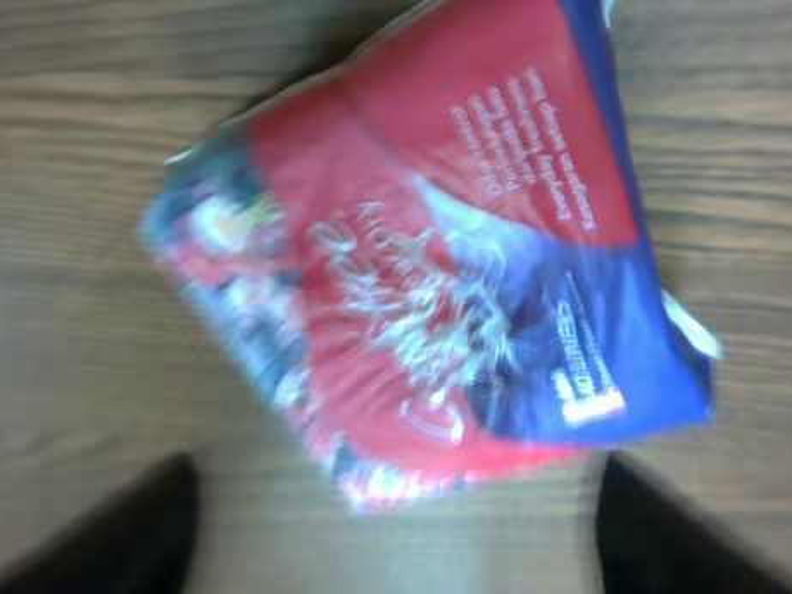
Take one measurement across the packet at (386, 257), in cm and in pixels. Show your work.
Actual size: about 11.3 cm
Edge pixels: (202, 312), (636, 184)
Apparent size = sqrt((636 - 202)^2 + (312 - 184)^2) = 452 px
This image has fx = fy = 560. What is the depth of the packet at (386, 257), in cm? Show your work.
Distance = focal length * actual size / apparent size = 560 * 11.3 / 452 = 14.0 cm
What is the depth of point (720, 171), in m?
0.173
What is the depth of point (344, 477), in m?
0.177
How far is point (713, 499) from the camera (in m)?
0.241
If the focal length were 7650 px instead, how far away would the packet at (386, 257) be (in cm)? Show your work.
Distance = focal length * actual size / apparent size = 7650 * 11.3 / 452 = 191.2 cm
